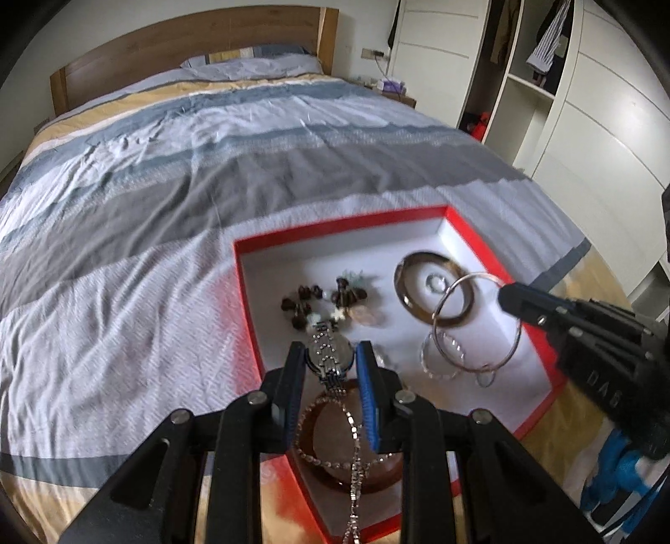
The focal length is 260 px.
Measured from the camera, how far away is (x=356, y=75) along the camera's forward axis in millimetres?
1401

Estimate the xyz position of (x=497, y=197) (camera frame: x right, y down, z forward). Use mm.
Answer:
(263, -134, 331)

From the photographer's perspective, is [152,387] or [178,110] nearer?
[152,387]

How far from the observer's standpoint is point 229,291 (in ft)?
0.63

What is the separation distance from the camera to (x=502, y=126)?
1.05 metres

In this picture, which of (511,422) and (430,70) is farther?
(430,70)

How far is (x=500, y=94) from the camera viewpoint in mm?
876

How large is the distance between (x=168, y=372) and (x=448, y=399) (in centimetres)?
19.9

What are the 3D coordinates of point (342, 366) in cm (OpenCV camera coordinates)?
(0.5, 3.7, 11.0)

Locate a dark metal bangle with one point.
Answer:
(419, 289)

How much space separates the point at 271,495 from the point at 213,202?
279 millimetres

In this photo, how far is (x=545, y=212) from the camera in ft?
1.11

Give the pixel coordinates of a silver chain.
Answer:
[356,460]

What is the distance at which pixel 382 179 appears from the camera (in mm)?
313

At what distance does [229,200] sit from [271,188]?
0.164ft

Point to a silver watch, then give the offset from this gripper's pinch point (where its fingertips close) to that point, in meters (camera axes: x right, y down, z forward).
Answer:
(328, 349), offset (-0.001, -0.004, -0.016)

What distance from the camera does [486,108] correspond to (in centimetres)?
111.6

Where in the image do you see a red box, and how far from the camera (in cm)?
(482, 242), 20.4 cm

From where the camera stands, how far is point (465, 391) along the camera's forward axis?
0.16 m

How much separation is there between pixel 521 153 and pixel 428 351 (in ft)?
6.14

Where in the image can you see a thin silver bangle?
(478, 322)

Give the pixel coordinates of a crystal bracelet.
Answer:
(444,360)

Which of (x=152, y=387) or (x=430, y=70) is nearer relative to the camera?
(x=152, y=387)
